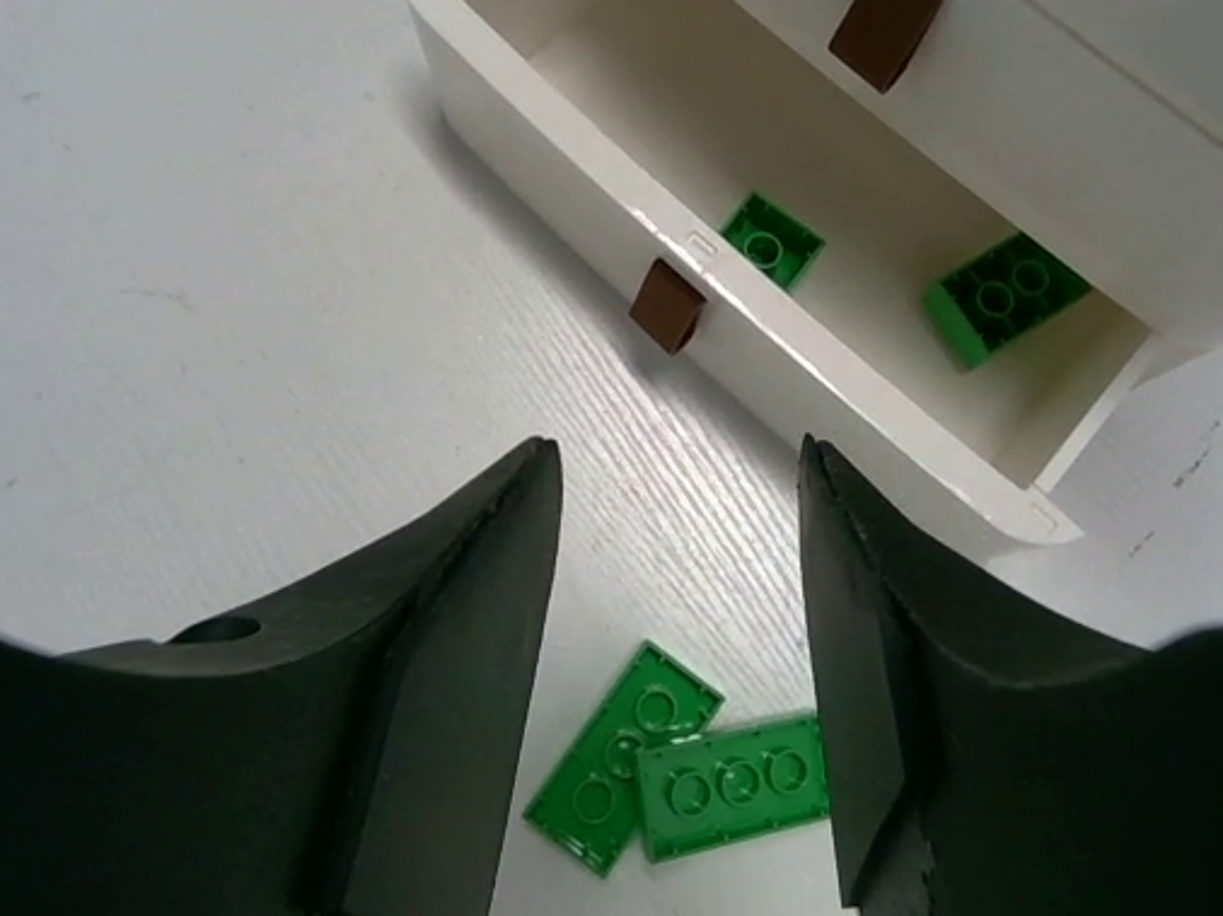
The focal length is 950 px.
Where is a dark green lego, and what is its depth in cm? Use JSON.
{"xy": [999, 296], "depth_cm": 33.0}
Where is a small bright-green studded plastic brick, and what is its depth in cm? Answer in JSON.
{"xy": [586, 803], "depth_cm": 28.7}
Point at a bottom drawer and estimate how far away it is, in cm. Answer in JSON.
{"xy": [617, 90], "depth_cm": 37.0}
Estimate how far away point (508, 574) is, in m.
0.110
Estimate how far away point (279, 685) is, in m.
0.055
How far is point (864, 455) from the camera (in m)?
0.290
